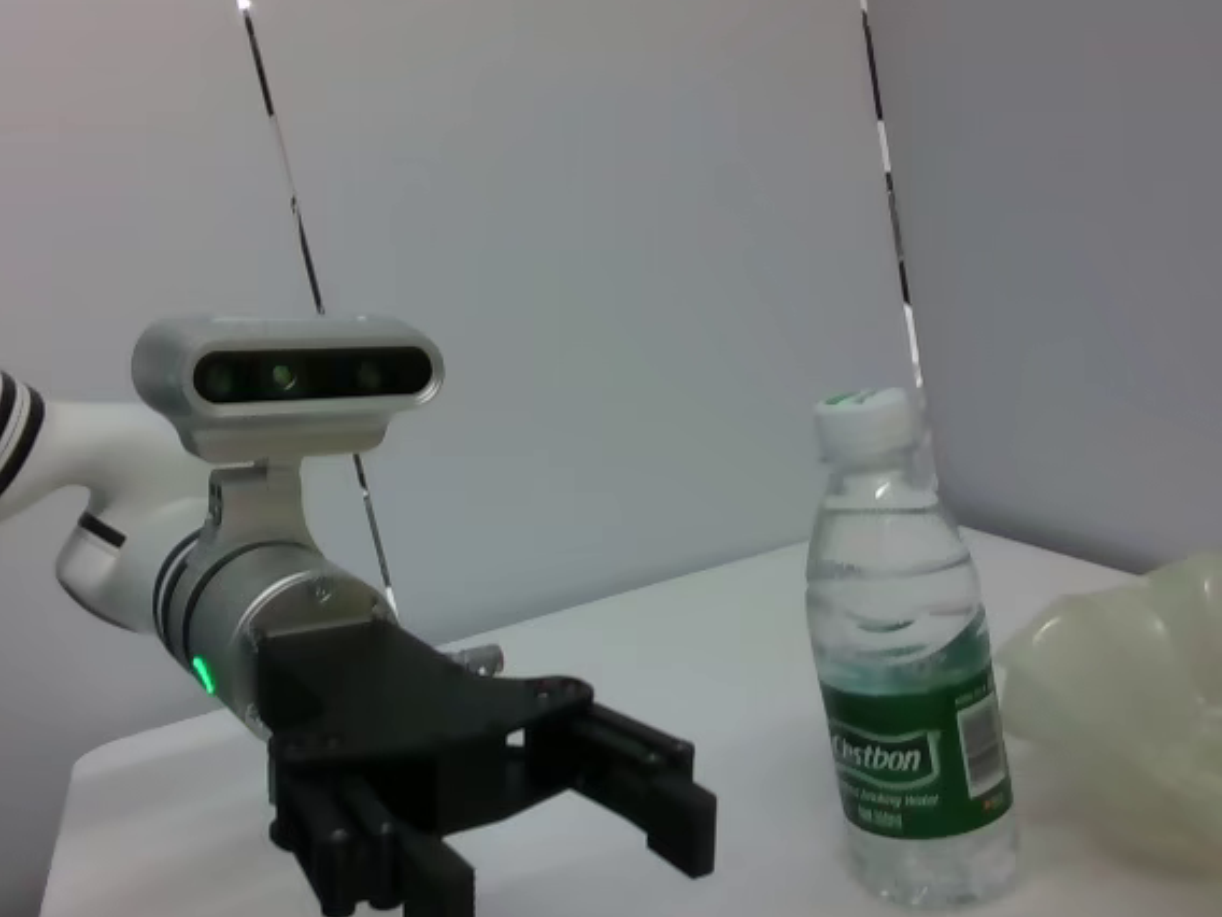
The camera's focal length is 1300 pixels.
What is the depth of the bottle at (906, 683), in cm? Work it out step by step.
True span ≈ 18.1 cm
Edge pixels: (858, 392), (944, 908)
Apparent span = √((944 - 858)² + (908 - 392)²) = 523 px
Depth = focal length × true span / apparent span = 1300 × 18.1 / 523 = 45.0 cm
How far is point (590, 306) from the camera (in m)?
0.881
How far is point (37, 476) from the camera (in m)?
0.503
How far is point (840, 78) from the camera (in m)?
0.892
